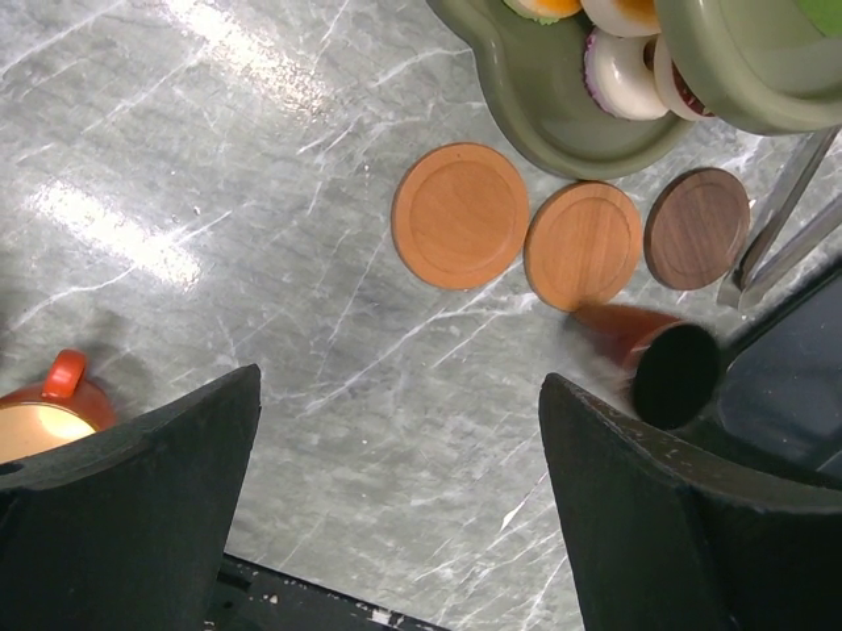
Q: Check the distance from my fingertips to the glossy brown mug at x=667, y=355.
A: Approximately 21.4 centimetres
